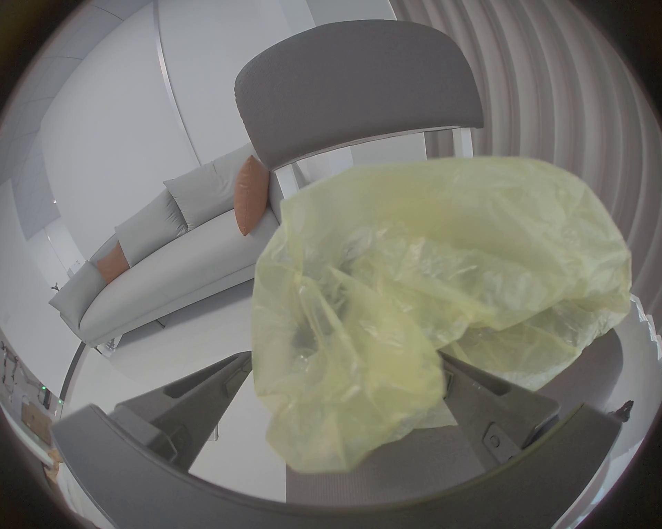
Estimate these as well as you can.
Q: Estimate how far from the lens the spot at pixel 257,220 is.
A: About 707mm.
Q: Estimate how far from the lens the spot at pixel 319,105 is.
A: About 199mm.
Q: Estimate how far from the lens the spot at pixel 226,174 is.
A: About 984mm.
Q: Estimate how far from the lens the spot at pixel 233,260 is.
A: About 801mm.
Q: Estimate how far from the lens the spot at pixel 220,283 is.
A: About 865mm.
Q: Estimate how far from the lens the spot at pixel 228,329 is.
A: About 840mm.
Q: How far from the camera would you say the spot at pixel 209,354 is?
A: About 729mm.
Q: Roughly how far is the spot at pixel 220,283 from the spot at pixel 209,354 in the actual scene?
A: About 375mm.
